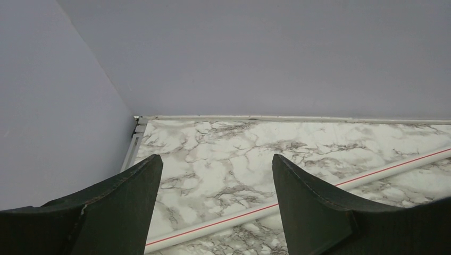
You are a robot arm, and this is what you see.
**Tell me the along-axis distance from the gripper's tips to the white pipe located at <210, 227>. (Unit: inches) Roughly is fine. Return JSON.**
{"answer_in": 3}

